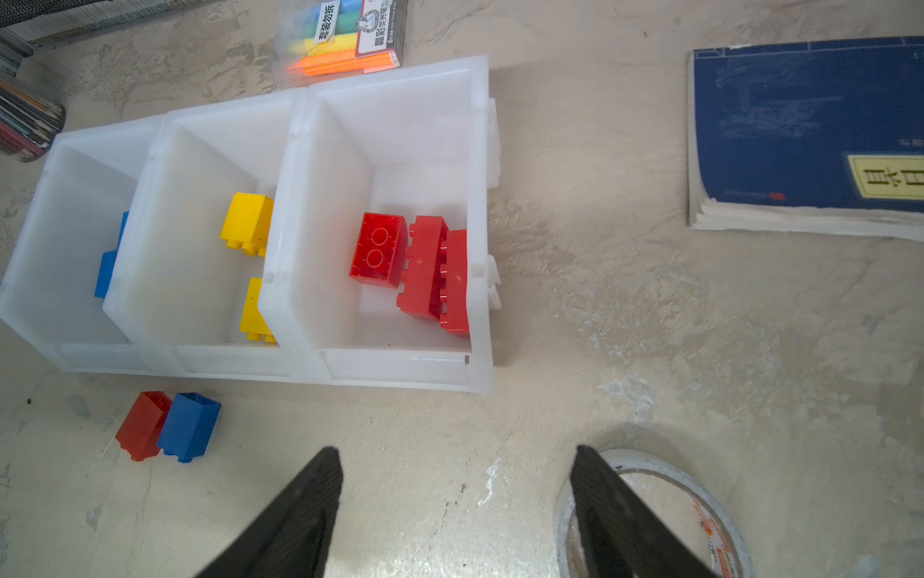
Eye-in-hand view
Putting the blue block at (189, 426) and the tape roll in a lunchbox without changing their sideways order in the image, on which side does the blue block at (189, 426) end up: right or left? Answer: left
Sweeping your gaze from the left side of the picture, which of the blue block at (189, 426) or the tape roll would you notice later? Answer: the tape roll
